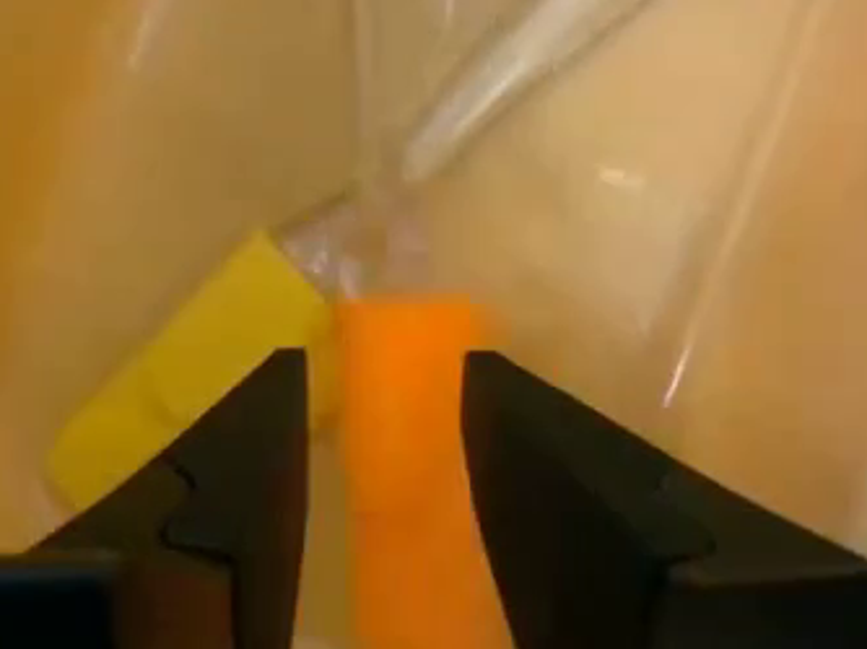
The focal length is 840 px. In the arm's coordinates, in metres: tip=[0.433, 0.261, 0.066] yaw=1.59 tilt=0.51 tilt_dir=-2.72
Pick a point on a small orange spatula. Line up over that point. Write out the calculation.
Small orange spatula: at (403, 465)
Going straight down, the gripper lands at: (406, 377)
Offset right in the image: about 0.000 m
Offset up in the image: about -0.013 m
Image right, in the arm's axes = (cos(yaw), sin(yaw)) = (cos(1.59), sin(1.59)) = (-0.019, 1.000)
Image up, in the arm's axes = (-sin(yaw), cos(yaw)) = (-1.000, -0.019)
Move = offset right * image right + offset up * image up = 0.000 * (-0.019, 1.000) + (-0.013) * (-1.000, -0.019) = (0.013, 0.000) m
New position = tip + move = (0.433, 0.261) + (0.013, 0.000) = (0.446, 0.261) m
Distance to move = sqrt(0.013^2 + 0.000^2) = 0.013 m
Lined up before the move (within 0.02 m)? 0.013 < 0.02, so yes
